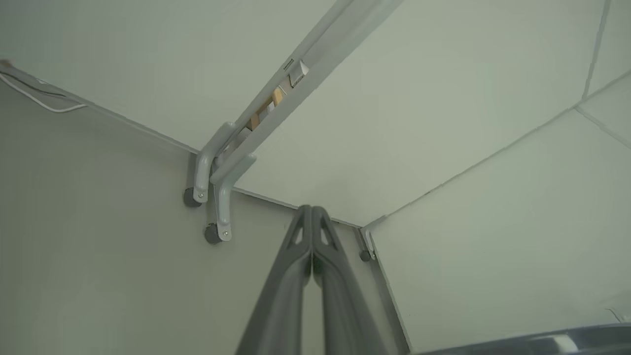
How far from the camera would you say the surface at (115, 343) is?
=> It's about 36.6 centimeters away.
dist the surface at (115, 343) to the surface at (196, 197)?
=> Looks like 32.5 centimeters.
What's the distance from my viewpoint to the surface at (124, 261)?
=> 43.9 centimeters from the camera.
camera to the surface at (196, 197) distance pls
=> Its depth is about 59.5 centimeters.
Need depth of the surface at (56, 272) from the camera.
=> 35.7 centimeters or so.
